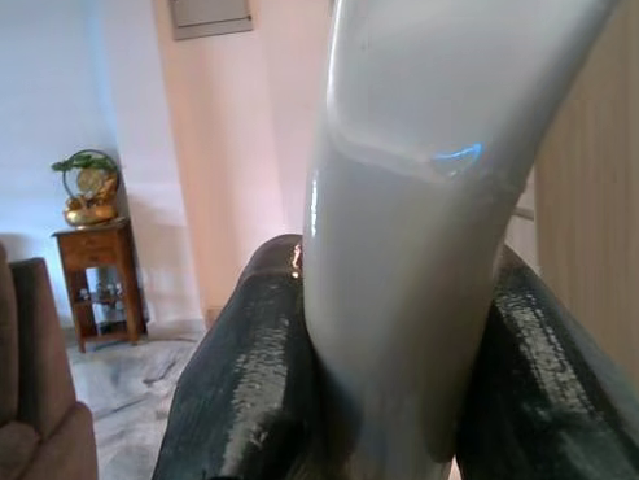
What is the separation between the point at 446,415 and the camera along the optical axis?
0.217 feet

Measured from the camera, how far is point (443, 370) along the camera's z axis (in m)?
0.062

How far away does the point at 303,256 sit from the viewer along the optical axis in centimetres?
6.1

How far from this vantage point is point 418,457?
69 millimetres

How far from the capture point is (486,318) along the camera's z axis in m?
0.061

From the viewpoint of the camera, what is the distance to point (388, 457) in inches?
2.67

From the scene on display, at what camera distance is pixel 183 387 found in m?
0.056

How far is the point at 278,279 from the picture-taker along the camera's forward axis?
6.5cm

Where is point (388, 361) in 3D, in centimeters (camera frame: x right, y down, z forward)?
(0.8, 1.4, 6.0)

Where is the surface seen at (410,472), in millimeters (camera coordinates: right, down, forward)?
(12, 30, 70)

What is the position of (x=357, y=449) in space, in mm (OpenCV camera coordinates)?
(5, 26, 67)

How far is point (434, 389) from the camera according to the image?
0.063 meters
